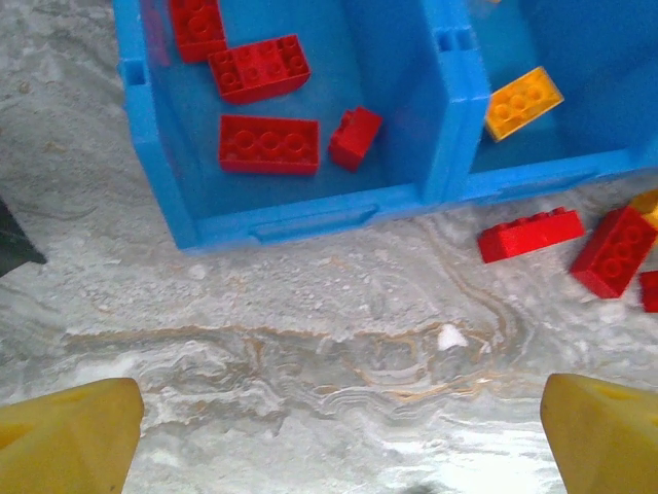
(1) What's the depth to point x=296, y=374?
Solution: 26.5 cm
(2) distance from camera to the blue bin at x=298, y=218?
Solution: 22.5 cm
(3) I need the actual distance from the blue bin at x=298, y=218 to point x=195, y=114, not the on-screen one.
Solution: 12.2 cm
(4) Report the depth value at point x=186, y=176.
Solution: 21.9 cm
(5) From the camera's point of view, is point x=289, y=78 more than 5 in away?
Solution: yes
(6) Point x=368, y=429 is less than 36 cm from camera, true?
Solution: yes
